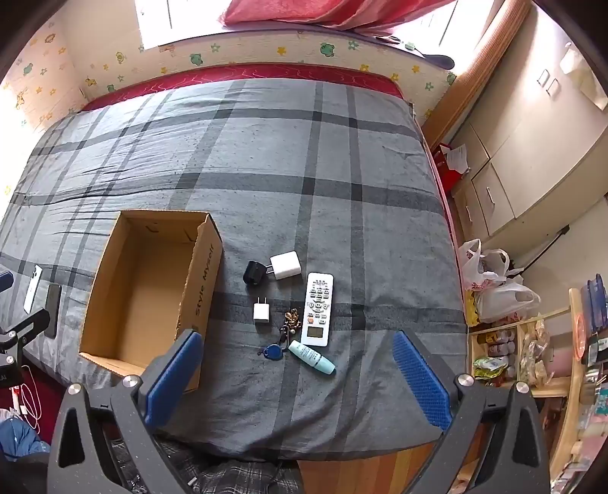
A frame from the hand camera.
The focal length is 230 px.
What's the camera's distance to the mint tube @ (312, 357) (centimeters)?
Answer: ~37.9 centimetres
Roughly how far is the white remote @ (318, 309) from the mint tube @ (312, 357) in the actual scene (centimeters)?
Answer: ~8.9 centimetres
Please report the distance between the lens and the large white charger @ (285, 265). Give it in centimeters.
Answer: ~44.1 centimetres
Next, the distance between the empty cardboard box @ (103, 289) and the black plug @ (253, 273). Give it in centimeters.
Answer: ~31.1 centimetres
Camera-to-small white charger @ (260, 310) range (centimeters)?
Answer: ~40.7 centimetres
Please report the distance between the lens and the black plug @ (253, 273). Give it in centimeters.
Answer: ~42.4 centimetres
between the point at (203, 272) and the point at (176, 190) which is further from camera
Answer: The point at (176, 190)
